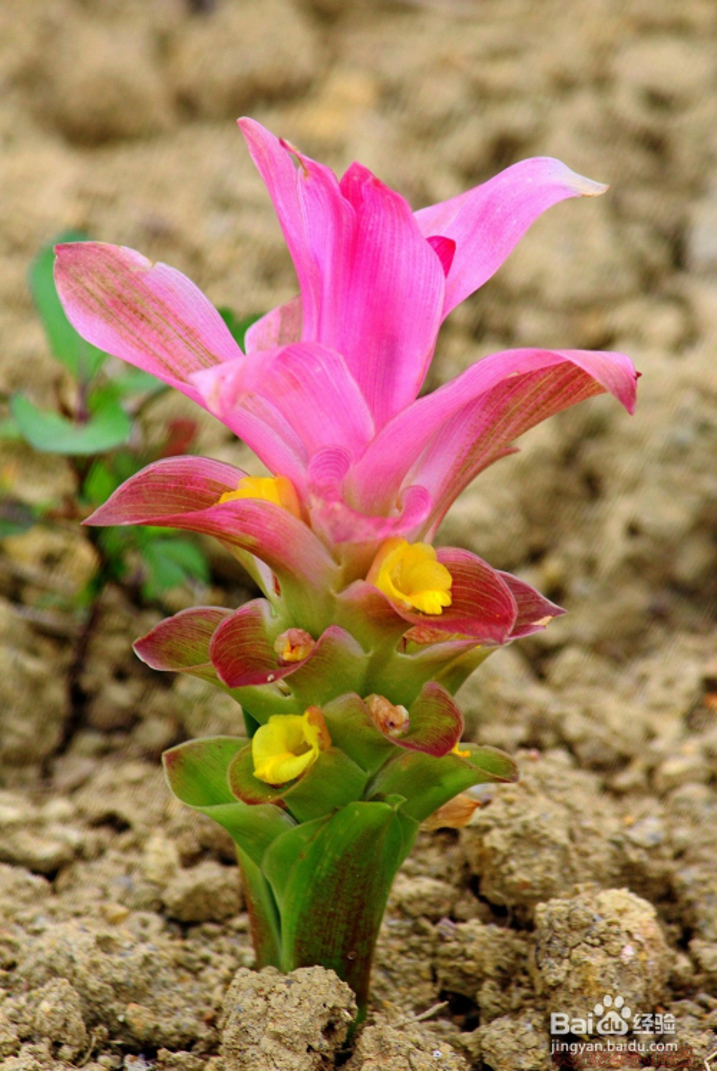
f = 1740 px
the flower cluster distance to camera (cm): 36
camera-to-small rock at <600, 952> distance (cm): 42
estimated width of the small rock at <600, 952> (cm): 3
width (the flower cluster) (cm): 12
the flower cluster actual length (cm): 17
